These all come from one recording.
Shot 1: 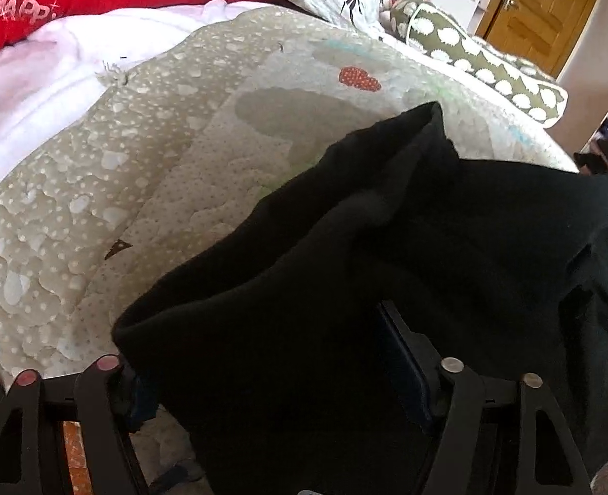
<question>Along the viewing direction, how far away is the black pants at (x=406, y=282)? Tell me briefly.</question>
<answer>About 12.2 cm.</answer>
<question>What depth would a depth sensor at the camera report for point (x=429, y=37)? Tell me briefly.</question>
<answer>About 41.0 cm.</answer>
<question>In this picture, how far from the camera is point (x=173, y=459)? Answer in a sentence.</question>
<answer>I'd say 8.5 cm.</answer>
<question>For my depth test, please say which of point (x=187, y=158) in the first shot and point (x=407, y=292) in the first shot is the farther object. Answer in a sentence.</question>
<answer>Point (x=187, y=158) in the first shot is further.</answer>
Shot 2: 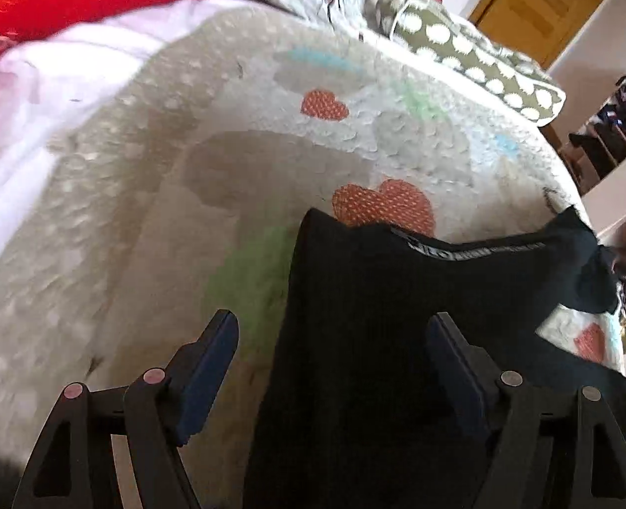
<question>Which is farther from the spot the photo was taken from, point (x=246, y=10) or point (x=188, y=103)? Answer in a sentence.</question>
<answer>That's point (x=246, y=10).</answer>
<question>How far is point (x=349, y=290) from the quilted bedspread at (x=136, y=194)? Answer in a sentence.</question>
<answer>The distance is about 15.4 cm.</answer>
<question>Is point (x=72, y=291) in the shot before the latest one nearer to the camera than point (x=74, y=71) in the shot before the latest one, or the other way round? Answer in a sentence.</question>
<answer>That would be point (x=72, y=291) in the shot before the latest one.</answer>
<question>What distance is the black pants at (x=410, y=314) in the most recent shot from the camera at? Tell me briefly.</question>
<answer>16.6 cm, roughly.</answer>
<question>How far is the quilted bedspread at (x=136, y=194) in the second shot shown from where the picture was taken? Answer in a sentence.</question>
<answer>The quilted bedspread at (x=136, y=194) in the second shot shown sits about 18.1 cm away.</answer>
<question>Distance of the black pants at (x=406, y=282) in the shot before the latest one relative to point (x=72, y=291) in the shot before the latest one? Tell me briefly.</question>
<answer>Straight line: 14.6 cm.</answer>
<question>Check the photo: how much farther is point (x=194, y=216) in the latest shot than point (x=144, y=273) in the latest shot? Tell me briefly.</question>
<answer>About 2.6 cm further away.</answer>
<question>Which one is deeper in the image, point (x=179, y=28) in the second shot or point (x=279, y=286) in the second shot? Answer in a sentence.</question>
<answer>Point (x=179, y=28) in the second shot is more distant.</answer>
